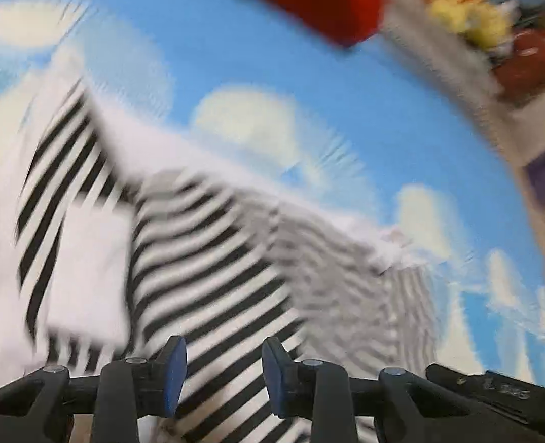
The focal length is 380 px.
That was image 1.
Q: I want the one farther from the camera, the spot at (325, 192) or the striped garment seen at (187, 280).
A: spot at (325, 192)
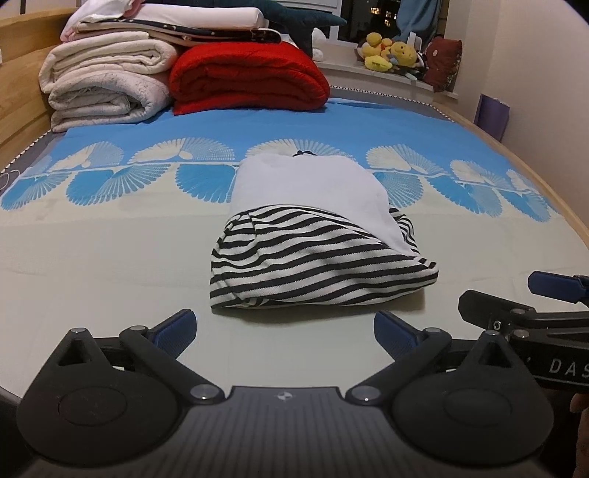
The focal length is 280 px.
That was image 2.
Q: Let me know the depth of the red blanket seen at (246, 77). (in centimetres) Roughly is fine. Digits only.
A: 78
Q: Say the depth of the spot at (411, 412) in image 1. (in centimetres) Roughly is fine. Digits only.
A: 7
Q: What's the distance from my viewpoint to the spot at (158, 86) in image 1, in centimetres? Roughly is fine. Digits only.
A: 37
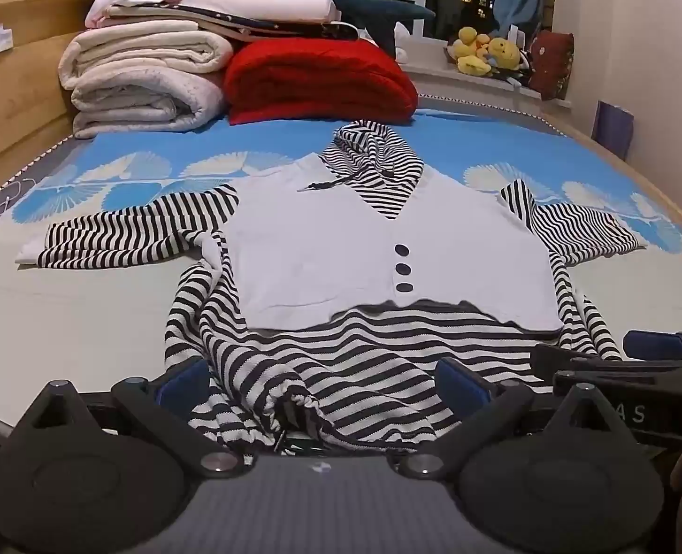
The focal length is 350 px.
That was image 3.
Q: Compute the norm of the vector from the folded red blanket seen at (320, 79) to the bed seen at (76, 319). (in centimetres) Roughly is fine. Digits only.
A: 85
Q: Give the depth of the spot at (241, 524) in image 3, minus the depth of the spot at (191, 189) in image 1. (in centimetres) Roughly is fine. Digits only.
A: -27
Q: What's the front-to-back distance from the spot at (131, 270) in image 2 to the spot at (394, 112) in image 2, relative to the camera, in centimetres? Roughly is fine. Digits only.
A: 72
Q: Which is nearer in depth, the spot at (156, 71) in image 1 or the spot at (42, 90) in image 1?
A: spot at (42, 90) in image 1
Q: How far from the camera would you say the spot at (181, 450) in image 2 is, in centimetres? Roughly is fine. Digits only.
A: 4
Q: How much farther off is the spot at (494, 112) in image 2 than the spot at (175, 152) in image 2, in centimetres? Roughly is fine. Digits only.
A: 45
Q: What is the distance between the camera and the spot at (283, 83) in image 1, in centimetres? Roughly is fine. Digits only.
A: 52
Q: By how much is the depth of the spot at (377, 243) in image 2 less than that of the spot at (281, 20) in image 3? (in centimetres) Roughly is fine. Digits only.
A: 53
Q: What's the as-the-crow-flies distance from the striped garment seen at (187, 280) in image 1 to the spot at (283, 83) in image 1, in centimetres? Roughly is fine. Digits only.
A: 35
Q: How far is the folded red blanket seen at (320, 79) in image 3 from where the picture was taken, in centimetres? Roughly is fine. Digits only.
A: 87
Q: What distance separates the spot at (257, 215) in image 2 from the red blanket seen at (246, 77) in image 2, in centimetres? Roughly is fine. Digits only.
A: 71
